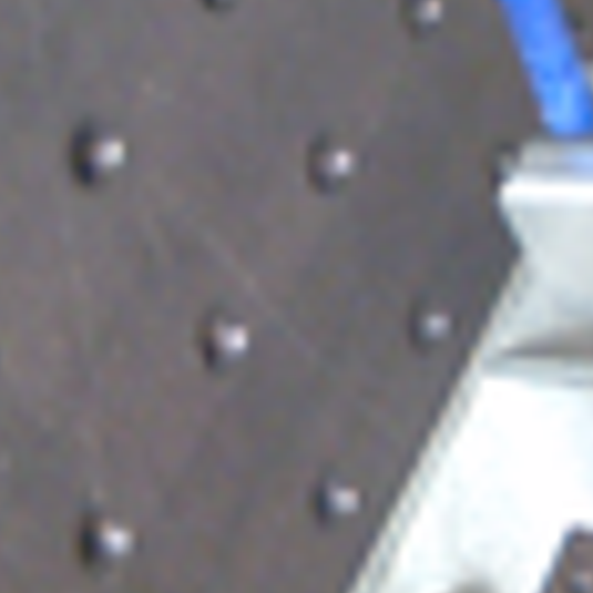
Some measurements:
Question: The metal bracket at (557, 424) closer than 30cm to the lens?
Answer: Yes.

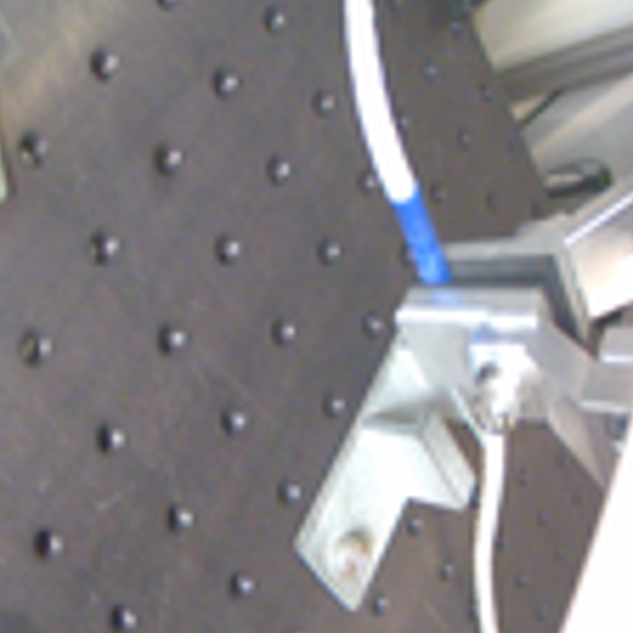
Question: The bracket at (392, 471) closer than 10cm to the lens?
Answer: No.

